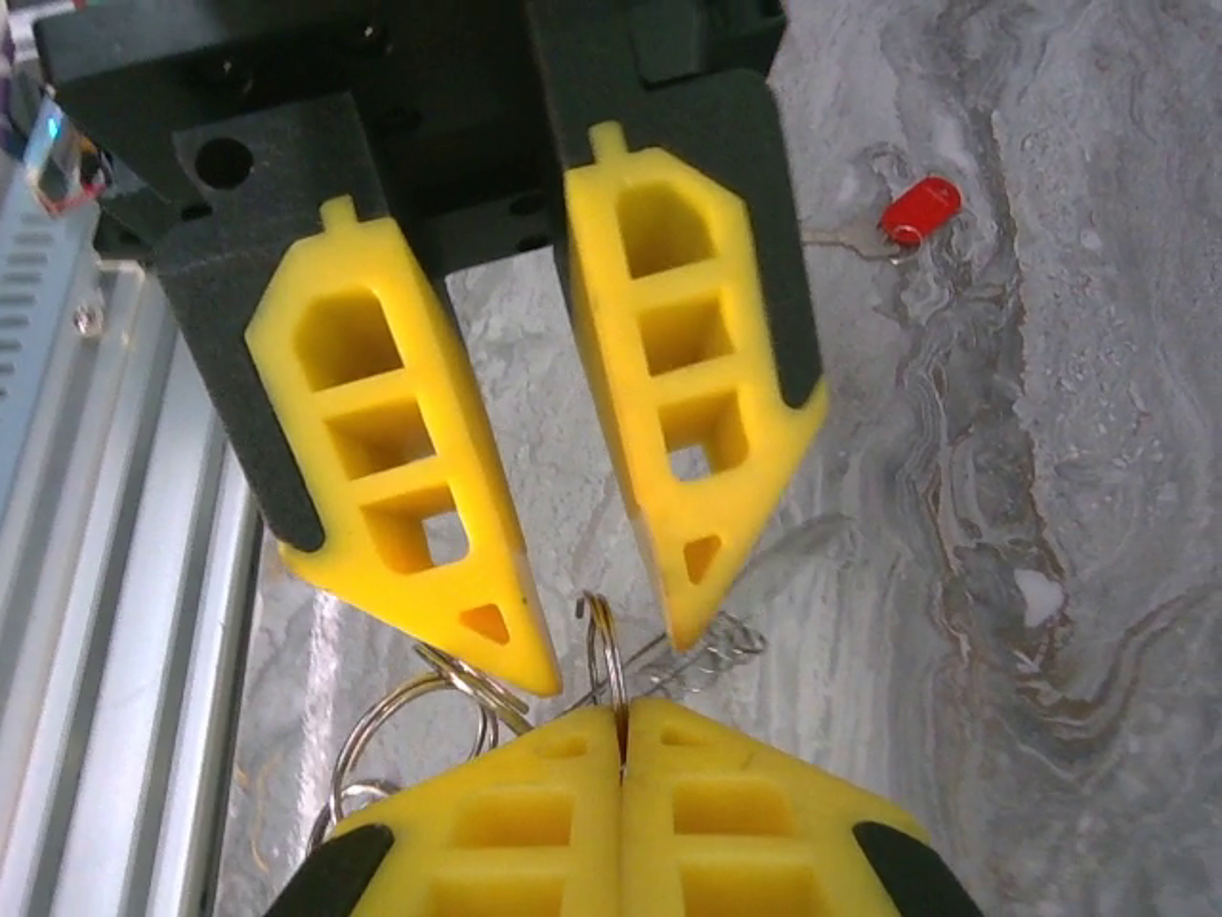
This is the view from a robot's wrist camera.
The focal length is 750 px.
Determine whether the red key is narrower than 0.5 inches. No
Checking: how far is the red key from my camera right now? Looks like 13.6 inches.
